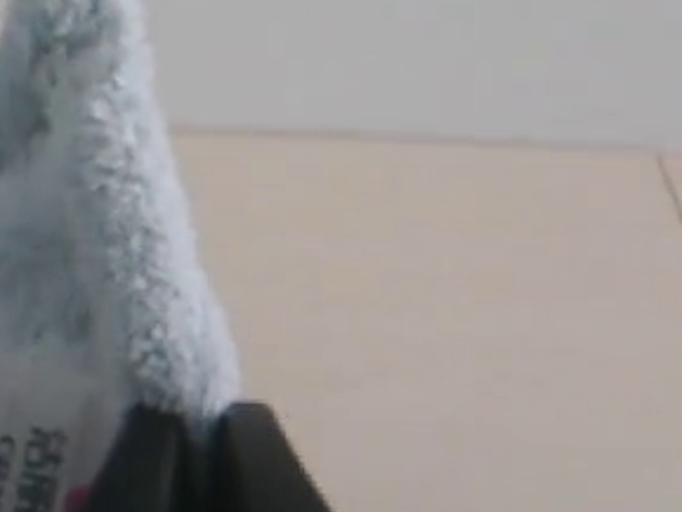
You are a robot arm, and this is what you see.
Operator: Could you estimate how far the point at 647,116 is from the camera? Round it.
Robot: 69 centimetres
Operator: Say whether the point at 454,458 sits closer to the lens than the point at 555,222 does.
Robot: yes
Operator: Depth of the point at 475,338 from the viewer? Round it.
Robot: 62 centimetres
Operator: Estimate how far from the lens the point at 286,256 is. Round it.
Robot: 63 centimetres
Operator: Tell me the distance between the camera and the point at 673,57. Round it.
Robot: 65 centimetres
Operator: How far is it from the point at 555,222 over to the point at 286,256? Round it.
Robot: 16 centimetres
Operator: Quick one: depth of the point at 315,284? Round it.
Robot: 62 centimetres
